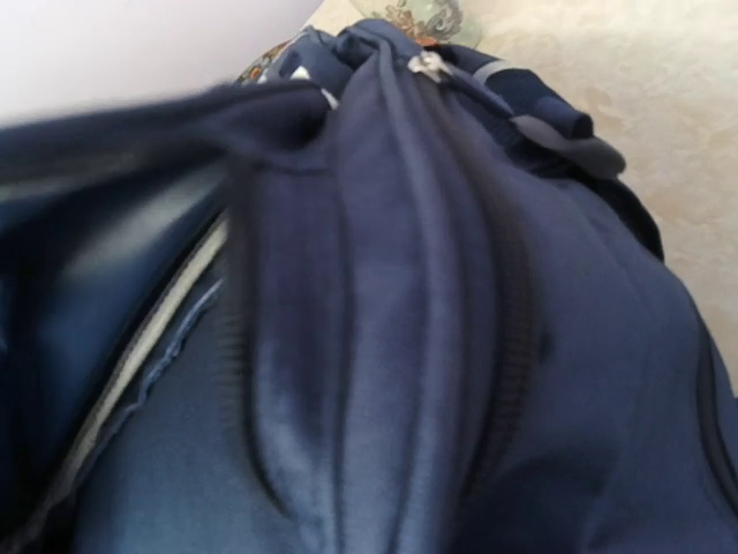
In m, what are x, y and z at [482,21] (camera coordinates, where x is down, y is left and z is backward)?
(-0.234, -0.109, -0.508)

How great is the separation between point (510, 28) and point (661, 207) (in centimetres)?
24.1

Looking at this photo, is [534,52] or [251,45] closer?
[534,52]

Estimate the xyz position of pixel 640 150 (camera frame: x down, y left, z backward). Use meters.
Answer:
(-0.080, -0.175, -0.347)

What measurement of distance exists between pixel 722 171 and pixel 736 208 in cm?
2.8

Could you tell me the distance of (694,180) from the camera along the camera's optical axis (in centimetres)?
31.5

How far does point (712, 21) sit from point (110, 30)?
0.602 meters

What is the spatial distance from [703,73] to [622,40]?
0.076 metres

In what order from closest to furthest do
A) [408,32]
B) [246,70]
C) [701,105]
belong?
[701,105], [408,32], [246,70]

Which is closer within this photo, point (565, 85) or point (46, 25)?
point (565, 85)

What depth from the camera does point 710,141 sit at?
0.320 metres

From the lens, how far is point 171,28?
2.162 feet

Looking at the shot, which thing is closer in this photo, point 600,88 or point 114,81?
point 600,88

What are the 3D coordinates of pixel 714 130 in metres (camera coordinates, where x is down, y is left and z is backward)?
(-0.089, -0.214, -0.322)

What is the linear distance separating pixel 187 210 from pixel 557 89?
0.347m

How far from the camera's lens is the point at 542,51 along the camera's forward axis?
1.453 feet

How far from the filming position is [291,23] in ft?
2.502

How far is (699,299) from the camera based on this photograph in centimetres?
28.3

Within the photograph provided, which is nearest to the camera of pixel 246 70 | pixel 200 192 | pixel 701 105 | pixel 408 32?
pixel 200 192

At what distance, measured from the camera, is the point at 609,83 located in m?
0.387

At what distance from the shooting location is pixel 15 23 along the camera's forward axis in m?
0.544

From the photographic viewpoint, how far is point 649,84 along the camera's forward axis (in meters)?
0.366

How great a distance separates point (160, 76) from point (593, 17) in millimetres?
492
